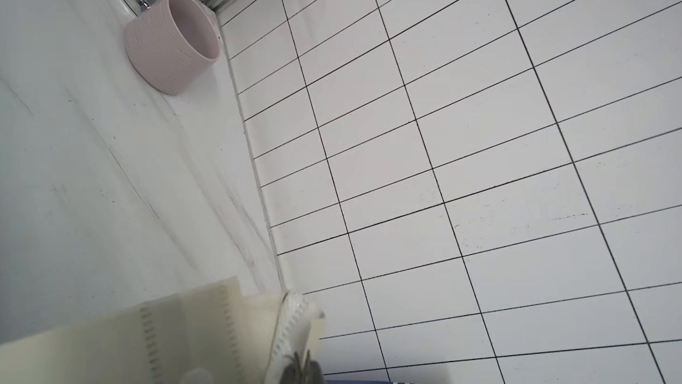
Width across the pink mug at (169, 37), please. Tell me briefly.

Width-wise, the pink mug at (169, 37) comes in at 12.5 cm.

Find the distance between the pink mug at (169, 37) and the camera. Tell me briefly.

The range from the camera to the pink mug at (169, 37) is 39.3 cm.

